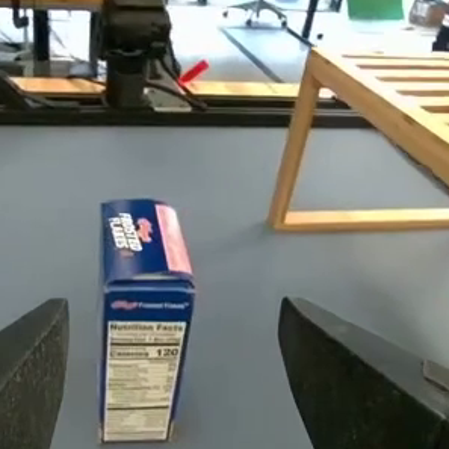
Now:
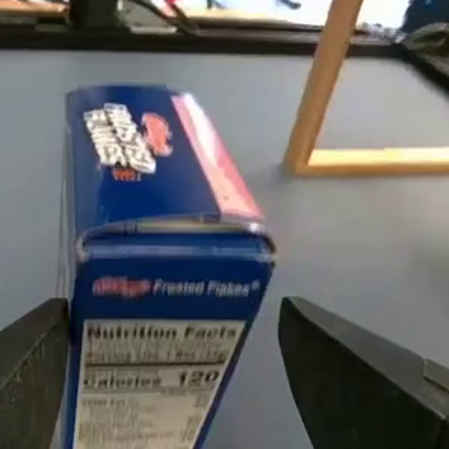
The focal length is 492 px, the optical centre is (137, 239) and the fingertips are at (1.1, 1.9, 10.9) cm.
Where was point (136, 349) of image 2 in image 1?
[134, 336]
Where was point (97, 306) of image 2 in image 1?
[114, 314]
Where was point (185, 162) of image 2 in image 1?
[156, 245]
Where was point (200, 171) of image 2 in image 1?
[162, 250]
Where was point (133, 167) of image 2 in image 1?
[131, 248]
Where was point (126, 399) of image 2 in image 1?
[131, 364]
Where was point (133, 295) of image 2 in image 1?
[130, 309]
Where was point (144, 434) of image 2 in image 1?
[143, 387]
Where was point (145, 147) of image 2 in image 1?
[138, 238]
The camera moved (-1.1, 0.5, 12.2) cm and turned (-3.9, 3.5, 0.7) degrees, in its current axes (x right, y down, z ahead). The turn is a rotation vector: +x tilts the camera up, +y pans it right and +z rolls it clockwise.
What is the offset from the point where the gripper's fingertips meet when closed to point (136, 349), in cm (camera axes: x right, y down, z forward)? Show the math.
Same point in image 1: (134, 336)
Lens distortion: small
With the camera's turn undone = (134, 336) rotated by (3.9, -3.5, -0.7) degrees = (105, 302)
Shift in y = 302 - 349 = -47 px
Pixels from centre = 302 - 239 = 63 px
Depth = (focal length × move down - pixels from centre × move ahead) / shift = (492 × 0.5 - 63 × 12.2) / (-47) = (246 - 768.6) / (-47) = -522.6 / (-47) = 11.1 cm
Right of the camera = (x - centre x) × depth / focal length = (136 - 137) × 11.1 / 492 = 0.0 cm
Down from the camera = (y - centre y) × depth / focal length = (349 - 239) × 11.1 / 492 = 2.5 cm
Offset = (right, down, depth) - fingertips = (0.0, 2.5, 11.1) - (1.1, 1.9, 10.9) = (-1.1, 0.6, 0.2) cm
Is that point where the fingertips would close? yes
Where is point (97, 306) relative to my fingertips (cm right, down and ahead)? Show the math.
Same point in image 1: (114, 314)
Lens distortion: small
With the camera's turn undone = (114, 314) rotated by (3.9, -3.5, -0.7) degrees = (85, 281)
Shift in y = 281 - 306 = -25 px
Pixels from centre = 281 - 239 = 42 px
Depth = (focal length × move down - pixels from centre × move ahead) / shift = (492 × 0.5 - 42 × 12.2) / (-25) = (246 - 512.4) / (-25) = -266.4 / (-25) = 10.7 cm
Right of the camera = (x - centre x) × depth / focal length = (97 - 137) × 10.7 / 492 = -0.9 cm
Down from the camera = (y - centre y) × depth / focal length = (306 - 239) × 10.7 / 492 = 1.5 cm
Offset = (right, down, depth) - fingertips = (-0.9, 1.5, 10.7) - (1.1, 1.9, 10.9) = (-2.0, -0.4, -0.2) cm
Is that point where the fingertips would close? yes
